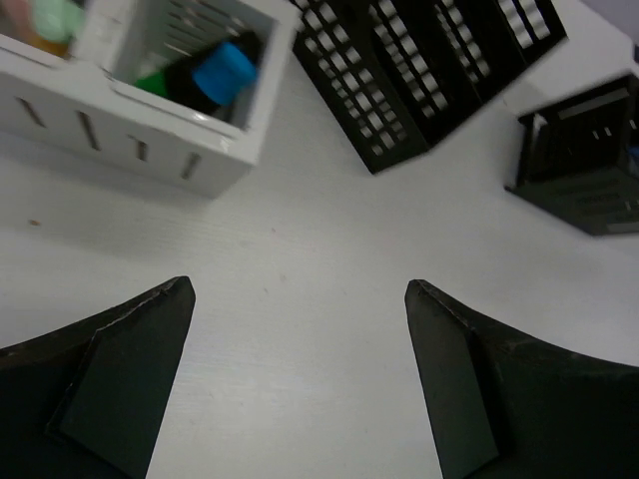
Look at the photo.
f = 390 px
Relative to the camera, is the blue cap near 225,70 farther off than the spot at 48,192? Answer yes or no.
No.

